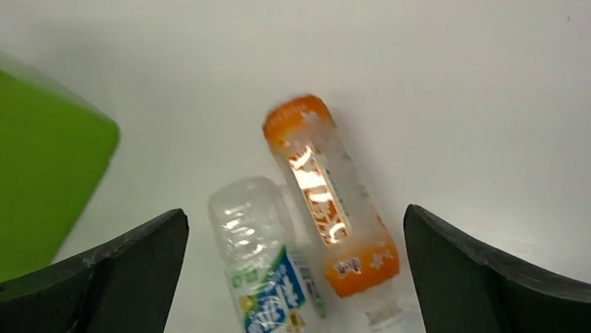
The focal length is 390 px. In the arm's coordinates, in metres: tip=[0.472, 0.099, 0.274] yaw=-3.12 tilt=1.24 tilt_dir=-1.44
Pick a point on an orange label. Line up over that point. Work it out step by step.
Orange label: at (332, 210)
Where the gripper would land: (369, 260)
Offset right in the picture ≈ -0.028 m
Offset up in the picture ≈ 0.041 m
Picture right, in the arm's axes = (cos(yaw), sin(yaw)) = (cos(-3.12), sin(-3.12)) = (-1.000, -0.022)
Picture up, in the arm's axes = (-sin(yaw), cos(yaw)) = (0.022, -1.000)
Move = offset right * picture right + offset up * picture up = -0.028 * (-1.000, -0.022) + 0.041 * (0.022, -1.000) = (0.029, -0.040) m
Goal = tip + move = (0.472, 0.099) + (0.029, -0.040) = (0.501, 0.059) m
Length of the move = sqrt(0.029^2 + (-0.040)^2) = 0.049 m
Lined up already (within 0.02 m)? 0.049 >= 0.02, so no
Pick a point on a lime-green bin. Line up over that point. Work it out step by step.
Lime-green bin: at (40, 171)
Where the gripper would land: (369, 260)
Offset right in the picture ≈ -0.309 m
Offset up in the picture ≈ 0.091 m
Picture right, in the arm's axes = (cos(yaw), sin(yaw)) = (cos(-3.12), sin(-3.12)) = (-1.000, -0.022)
Picture up, in the arm's axes = (-sin(yaw), cos(yaw)) = (0.022, -1.000)
Move = offset right * picture right + offset up * picture up = -0.309 * (-1.000, -0.022) + 0.091 * (0.022, -1.000) = (0.311, -0.084) m
Goal = tip + move = (0.472, 0.099) + (0.311, -0.084) = (0.783, 0.015) m
Length of the move = sqrt(0.311^2 + (-0.084)^2) = 0.322 m
Lined up already (within 0.02 m)? 0.322 >= 0.02, so no
